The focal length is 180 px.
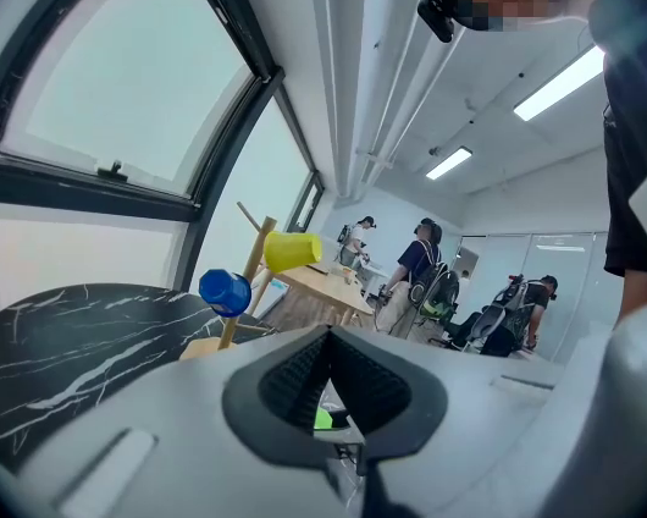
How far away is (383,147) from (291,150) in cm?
90.9

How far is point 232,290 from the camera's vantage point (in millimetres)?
236

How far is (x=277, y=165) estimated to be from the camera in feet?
4.889

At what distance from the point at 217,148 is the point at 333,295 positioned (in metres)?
1.023

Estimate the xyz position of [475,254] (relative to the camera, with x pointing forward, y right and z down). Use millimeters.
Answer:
(3681, 3666, -16)

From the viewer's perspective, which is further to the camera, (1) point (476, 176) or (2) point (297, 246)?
(1) point (476, 176)

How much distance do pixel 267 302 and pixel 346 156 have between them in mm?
1999

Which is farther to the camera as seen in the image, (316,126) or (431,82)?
(316,126)

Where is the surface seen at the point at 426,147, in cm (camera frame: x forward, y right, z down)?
(283.6, 198.7, -210.7)

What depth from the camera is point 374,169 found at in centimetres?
221.7

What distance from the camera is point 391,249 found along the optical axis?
4.285m

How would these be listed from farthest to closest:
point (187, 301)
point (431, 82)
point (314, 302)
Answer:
point (314, 302), point (431, 82), point (187, 301)

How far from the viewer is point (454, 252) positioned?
166.82 inches

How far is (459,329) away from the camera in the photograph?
294.9 cm

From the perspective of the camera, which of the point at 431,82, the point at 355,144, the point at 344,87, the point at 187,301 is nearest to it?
the point at 187,301

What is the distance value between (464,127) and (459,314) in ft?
12.428

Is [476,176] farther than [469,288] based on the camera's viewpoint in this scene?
No

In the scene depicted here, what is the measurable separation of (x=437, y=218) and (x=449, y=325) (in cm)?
259.1

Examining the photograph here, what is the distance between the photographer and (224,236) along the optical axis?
1.219 m

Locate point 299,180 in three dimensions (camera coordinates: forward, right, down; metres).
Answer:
(2.201, -0.311, -1.003)

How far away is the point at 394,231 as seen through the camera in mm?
4227

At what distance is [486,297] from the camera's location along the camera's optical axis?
3.003 m

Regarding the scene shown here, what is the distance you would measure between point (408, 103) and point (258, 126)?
0.984 meters
